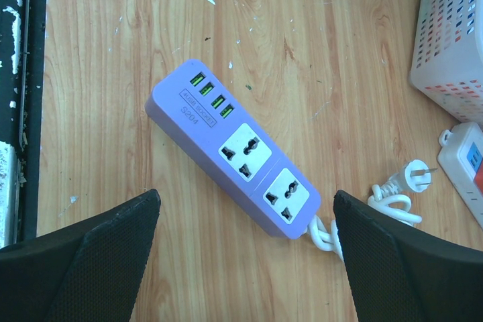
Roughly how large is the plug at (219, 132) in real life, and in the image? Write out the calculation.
Actual size ≈ 15.6 cm
Opposite edges: (165, 79), (309, 222)
Size in pixels = sqrt((309 - 165)^2 + (222 - 79)^2) = 203 px
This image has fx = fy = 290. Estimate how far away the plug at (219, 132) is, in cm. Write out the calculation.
Distance from the camera = focal length * actual size / size in pixels = 290 * 15.6 / 203 = 22.3 cm
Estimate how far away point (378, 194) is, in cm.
30.5
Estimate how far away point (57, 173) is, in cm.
18.6
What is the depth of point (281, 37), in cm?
29.3
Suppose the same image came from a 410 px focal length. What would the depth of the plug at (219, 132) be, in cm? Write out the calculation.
Distance from the camera = focal length * actual size / size in pixels = 410 * 15.6 / 203 = 31.5 cm
